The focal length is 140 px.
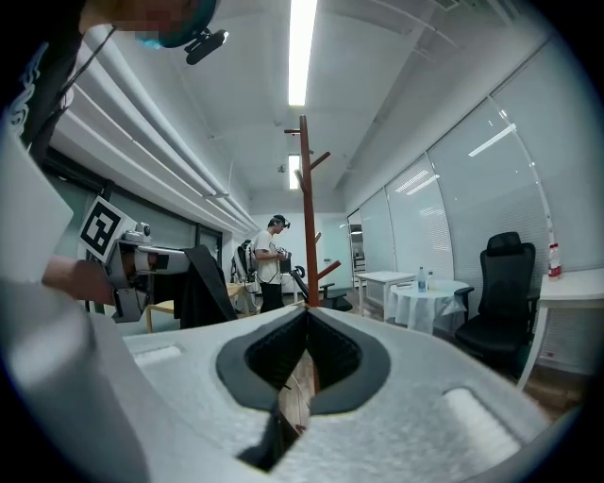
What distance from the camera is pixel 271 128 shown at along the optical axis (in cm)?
211.7

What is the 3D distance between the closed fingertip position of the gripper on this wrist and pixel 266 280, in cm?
176.9

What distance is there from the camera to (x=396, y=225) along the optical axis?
2284mm

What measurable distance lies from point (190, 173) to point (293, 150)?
226.6 cm

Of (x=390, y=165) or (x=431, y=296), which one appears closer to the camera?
(x=431, y=296)

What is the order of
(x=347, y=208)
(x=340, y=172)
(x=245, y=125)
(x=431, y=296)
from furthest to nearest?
(x=347, y=208) > (x=340, y=172) > (x=245, y=125) > (x=431, y=296)

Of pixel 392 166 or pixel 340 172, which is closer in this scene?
pixel 392 166

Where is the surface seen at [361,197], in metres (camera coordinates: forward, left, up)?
(3.486, -1.478, 1.022)

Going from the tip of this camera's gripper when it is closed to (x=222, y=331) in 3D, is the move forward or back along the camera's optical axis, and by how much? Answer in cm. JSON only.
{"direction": "back", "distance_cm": 4.4}

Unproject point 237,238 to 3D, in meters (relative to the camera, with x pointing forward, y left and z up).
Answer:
(3.640, 1.823, -0.033)

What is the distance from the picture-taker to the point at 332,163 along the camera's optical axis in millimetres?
3461

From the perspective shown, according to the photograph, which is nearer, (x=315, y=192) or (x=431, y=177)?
(x=431, y=177)

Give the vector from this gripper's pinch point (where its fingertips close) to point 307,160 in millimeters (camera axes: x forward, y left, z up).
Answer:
(404, -16, 346)

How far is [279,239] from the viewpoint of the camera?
4.289 meters

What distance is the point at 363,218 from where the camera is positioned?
349.1 centimetres

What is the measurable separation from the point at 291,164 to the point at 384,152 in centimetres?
186.3

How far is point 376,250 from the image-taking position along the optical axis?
295.5cm

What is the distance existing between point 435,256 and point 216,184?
2.992 meters

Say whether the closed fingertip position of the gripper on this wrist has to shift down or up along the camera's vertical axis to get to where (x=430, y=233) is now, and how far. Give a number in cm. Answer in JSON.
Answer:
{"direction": "up", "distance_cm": 10.1}

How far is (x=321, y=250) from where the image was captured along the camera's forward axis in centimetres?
439.1

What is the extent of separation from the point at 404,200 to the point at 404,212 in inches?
8.09

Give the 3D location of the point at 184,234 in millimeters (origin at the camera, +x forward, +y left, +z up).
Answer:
(2007, 2046, 43)

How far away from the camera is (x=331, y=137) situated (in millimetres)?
2551

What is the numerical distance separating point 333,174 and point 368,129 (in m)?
1.683

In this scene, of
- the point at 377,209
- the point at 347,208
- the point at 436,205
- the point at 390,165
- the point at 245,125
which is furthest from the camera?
the point at 347,208

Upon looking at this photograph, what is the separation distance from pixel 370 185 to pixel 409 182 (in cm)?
118.6

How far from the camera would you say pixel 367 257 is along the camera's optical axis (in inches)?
131.65
